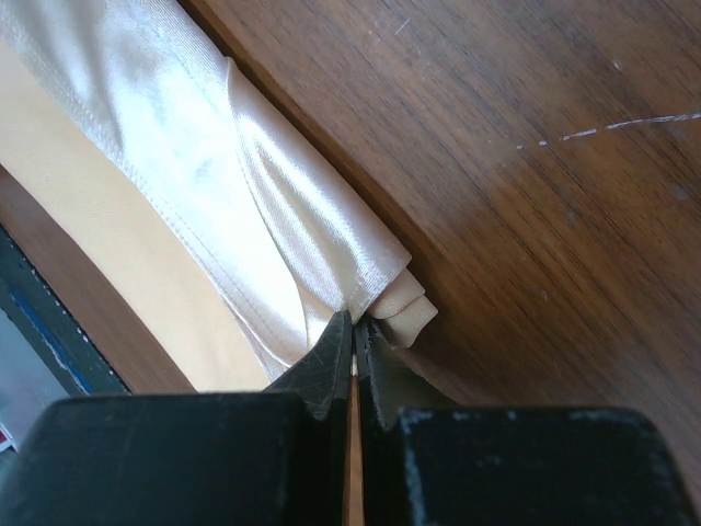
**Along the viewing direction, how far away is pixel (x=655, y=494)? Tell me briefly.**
Estimated at 2.9 cm.

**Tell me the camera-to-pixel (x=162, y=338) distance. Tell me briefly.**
22.7 cm.

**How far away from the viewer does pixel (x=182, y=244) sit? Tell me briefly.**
18.6 cm or so.

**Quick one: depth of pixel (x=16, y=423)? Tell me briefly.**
58.2 cm, roughly.

